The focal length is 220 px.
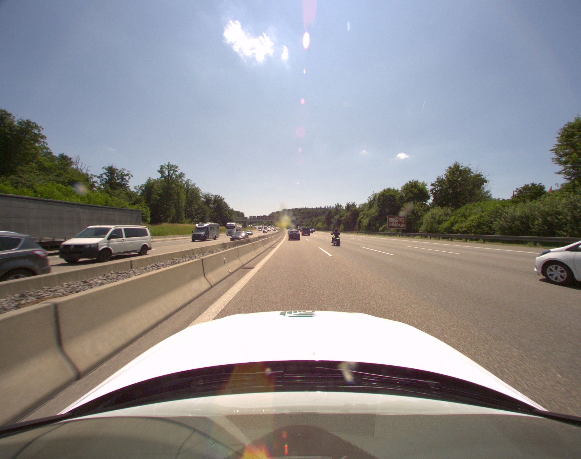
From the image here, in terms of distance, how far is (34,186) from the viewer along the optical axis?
38399 millimetres

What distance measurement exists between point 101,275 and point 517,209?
1266 inches

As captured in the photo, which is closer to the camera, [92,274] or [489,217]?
[92,274]

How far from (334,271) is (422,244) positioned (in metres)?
14.5

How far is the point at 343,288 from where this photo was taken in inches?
219

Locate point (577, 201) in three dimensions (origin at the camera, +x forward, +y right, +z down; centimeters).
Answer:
(1768, 2300, -215)

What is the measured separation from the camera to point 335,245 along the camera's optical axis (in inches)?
787

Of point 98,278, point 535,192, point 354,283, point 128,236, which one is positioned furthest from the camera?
point 535,192

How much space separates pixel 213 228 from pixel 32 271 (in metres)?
32.1

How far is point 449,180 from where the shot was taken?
123 ft

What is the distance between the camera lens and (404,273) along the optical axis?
7.22m

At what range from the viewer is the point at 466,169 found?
37.6m

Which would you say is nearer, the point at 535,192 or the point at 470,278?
the point at 470,278

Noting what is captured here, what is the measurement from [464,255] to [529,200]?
2068 cm

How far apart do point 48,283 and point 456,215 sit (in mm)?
40041

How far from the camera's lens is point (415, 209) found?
42153 mm

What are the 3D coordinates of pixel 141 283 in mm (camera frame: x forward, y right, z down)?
(3495, -2466, 870)

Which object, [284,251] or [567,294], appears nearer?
[567,294]

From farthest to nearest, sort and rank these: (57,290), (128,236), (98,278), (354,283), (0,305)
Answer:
(128,236), (354,283), (98,278), (57,290), (0,305)

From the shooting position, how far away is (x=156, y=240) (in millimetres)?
15976

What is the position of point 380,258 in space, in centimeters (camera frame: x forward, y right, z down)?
(1060, 417, 147)

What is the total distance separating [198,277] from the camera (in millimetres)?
5448

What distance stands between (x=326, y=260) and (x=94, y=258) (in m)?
8.95
